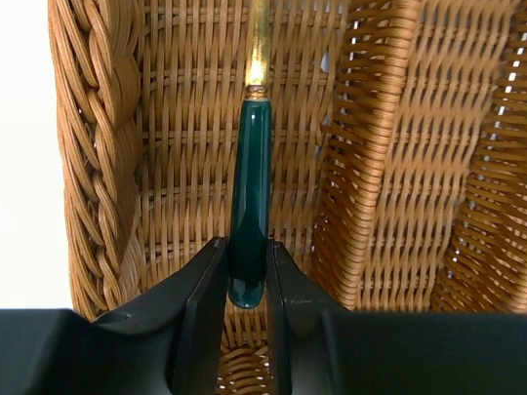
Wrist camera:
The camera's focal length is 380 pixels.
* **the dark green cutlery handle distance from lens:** 13 cm
